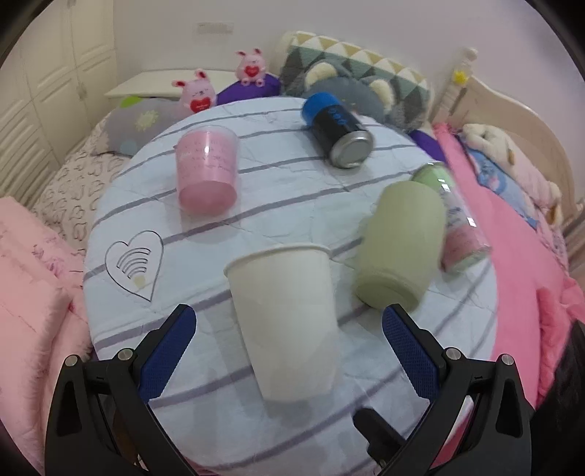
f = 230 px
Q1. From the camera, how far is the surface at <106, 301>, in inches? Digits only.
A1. 5.6

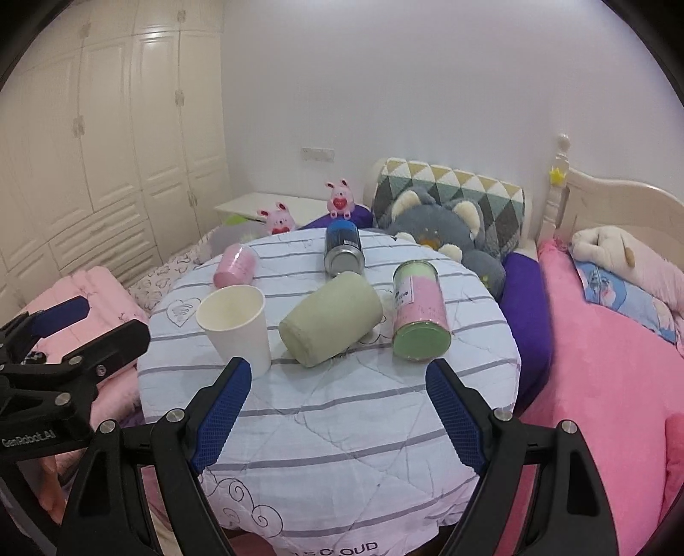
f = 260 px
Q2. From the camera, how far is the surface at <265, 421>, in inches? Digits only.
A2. 8.9

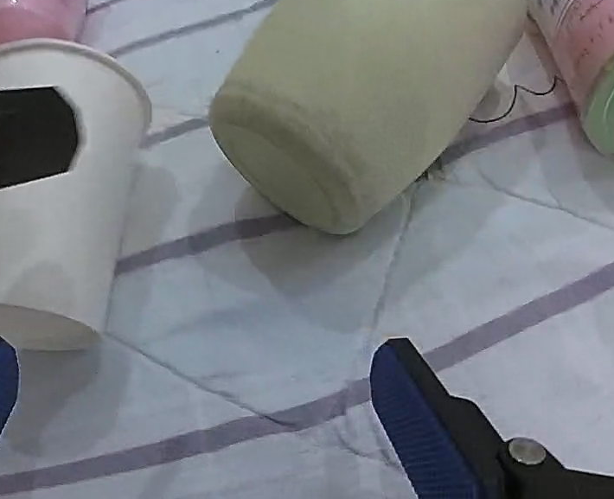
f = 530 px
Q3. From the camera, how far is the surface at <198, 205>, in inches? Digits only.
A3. 7.4

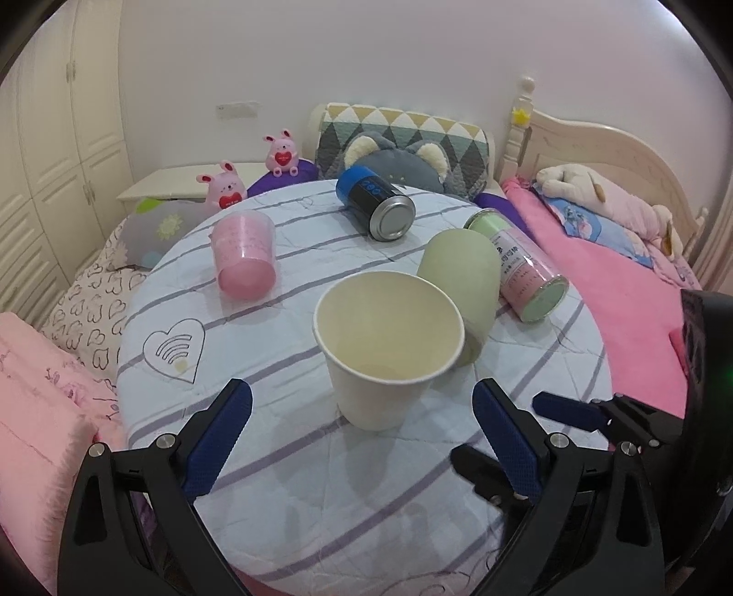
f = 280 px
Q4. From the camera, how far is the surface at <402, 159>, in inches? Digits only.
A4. 33.2

